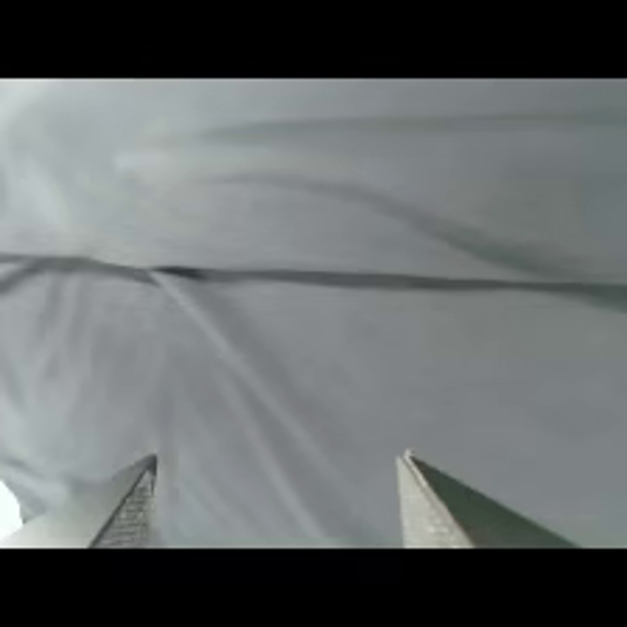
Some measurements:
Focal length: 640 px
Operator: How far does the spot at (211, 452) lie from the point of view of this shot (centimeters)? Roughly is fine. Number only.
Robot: 39
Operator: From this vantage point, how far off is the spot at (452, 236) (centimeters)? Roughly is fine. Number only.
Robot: 25
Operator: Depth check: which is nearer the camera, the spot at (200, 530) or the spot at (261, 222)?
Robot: spot at (261, 222)
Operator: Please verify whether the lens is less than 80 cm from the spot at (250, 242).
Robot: yes
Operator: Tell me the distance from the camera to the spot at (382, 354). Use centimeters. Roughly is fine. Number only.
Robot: 29
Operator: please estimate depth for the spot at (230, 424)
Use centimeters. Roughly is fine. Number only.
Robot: 37
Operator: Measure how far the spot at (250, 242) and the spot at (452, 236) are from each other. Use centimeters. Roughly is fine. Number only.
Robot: 12
